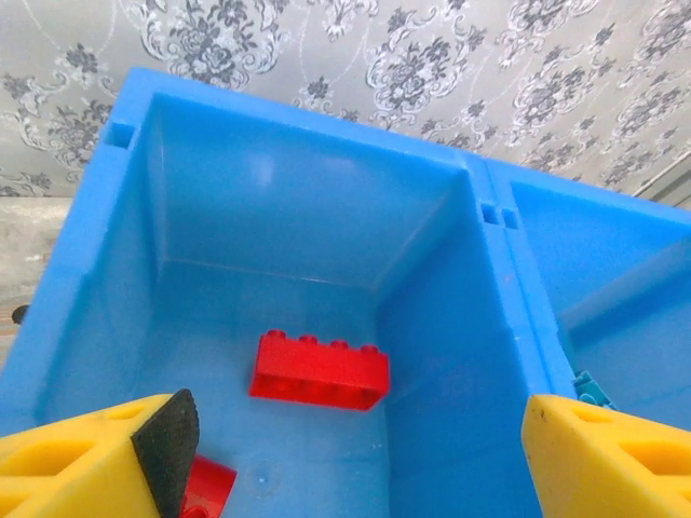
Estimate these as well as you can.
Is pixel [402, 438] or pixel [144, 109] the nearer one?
Pixel [144, 109].
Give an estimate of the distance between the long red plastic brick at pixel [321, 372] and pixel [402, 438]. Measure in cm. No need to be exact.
5 cm.
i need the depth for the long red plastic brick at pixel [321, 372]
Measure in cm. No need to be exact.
20 cm.
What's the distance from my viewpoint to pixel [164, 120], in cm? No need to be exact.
16 cm.
